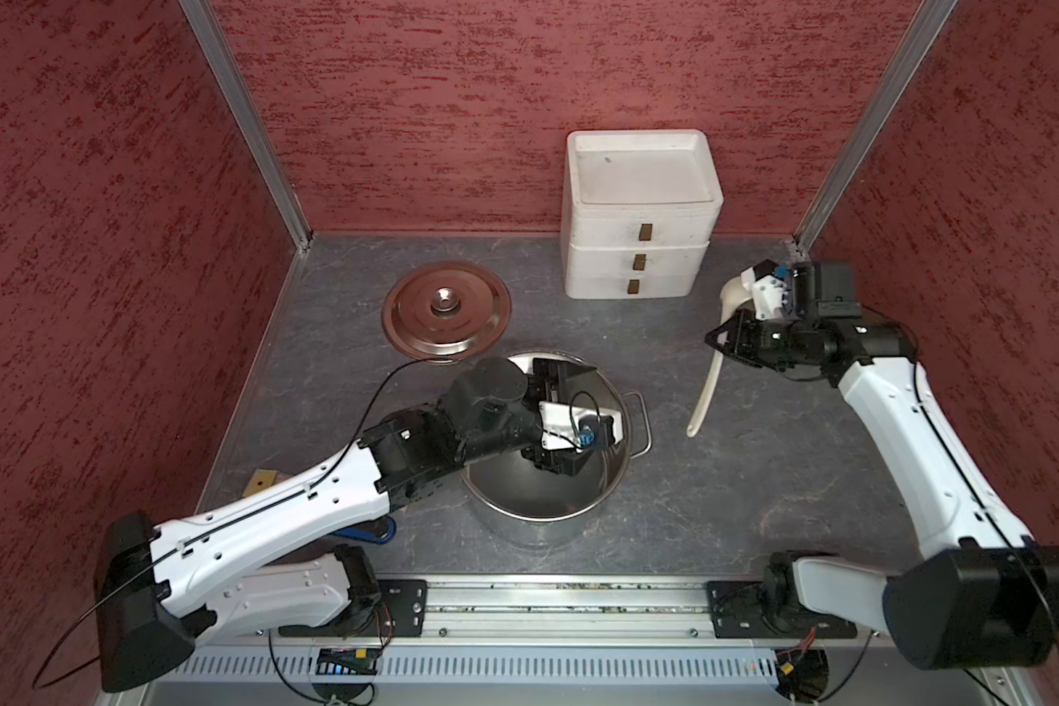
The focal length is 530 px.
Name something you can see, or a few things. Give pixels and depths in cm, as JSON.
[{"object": "steel pot lid", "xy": [439, 312], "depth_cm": 108.0}, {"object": "white three-drawer box", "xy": [640, 209], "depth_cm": 93.3}]
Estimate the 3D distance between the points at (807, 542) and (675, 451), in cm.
23.2
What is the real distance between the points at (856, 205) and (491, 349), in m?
0.81
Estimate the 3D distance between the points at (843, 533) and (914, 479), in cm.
45.4
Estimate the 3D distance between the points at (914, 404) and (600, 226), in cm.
57.4
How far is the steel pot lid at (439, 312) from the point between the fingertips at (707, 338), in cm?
53.6
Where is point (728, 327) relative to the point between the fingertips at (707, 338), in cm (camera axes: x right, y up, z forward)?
1.5, 2.1, -4.3
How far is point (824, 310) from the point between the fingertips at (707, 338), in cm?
21.5
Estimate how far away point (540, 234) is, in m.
1.26
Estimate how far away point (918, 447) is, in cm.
46.1
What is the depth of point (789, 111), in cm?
102.3
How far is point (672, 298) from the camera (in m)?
1.12
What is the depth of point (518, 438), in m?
0.57
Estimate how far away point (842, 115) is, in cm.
103.1
